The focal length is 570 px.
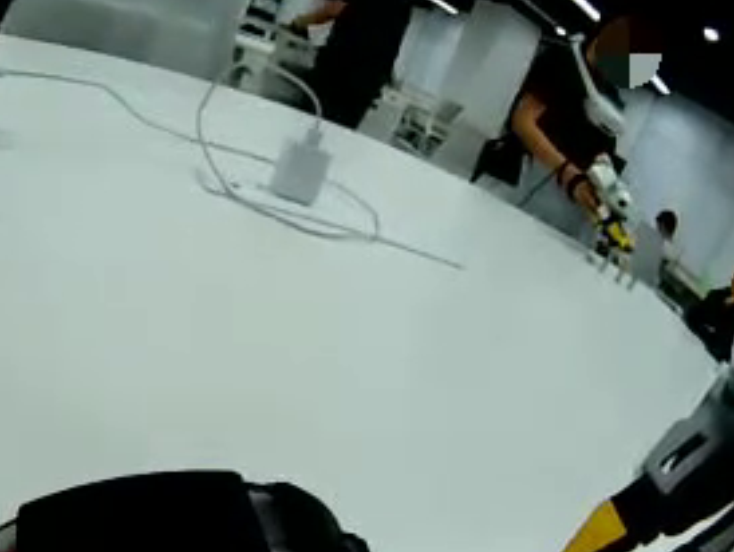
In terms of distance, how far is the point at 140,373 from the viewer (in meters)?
0.229

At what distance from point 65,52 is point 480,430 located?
0.853m

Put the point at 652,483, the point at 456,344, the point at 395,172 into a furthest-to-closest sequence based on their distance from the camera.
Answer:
the point at 395,172 → the point at 456,344 → the point at 652,483

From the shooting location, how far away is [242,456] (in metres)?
0.218

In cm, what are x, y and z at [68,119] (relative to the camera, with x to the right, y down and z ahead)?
(-28.1, -16.5, 49.0)

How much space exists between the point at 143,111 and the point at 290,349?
45.5cm

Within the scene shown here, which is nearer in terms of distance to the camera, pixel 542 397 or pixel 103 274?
pixel 103 274

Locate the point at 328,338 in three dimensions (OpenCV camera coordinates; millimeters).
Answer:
(-23, 38, 341)

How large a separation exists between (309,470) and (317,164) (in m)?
0.346

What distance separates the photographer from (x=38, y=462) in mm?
162

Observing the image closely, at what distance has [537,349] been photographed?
54.5 centimetres

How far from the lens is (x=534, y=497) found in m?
0.309

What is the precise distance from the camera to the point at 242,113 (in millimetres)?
848

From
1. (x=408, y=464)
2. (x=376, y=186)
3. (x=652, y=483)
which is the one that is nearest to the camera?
(x=652, y=483)

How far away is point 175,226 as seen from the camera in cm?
37.6

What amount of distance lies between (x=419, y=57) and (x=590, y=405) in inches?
259.62

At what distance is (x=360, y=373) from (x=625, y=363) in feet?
1.784

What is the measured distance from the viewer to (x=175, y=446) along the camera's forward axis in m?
0.203

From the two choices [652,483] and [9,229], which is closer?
[652,483]

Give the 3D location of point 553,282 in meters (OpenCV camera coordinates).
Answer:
(0.305, 0.002, 0.885)

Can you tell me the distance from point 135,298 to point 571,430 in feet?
1.122

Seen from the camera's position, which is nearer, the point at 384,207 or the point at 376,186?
the point at 384,207

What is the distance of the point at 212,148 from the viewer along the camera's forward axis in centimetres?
59.9
